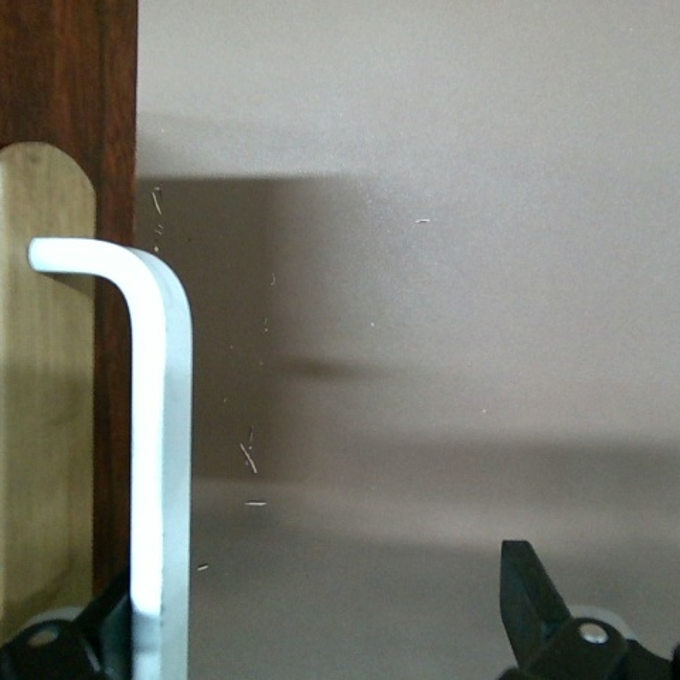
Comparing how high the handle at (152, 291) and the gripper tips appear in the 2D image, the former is higher.
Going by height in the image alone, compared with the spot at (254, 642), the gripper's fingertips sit higher.
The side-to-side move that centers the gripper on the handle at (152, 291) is 34 millimeters left.
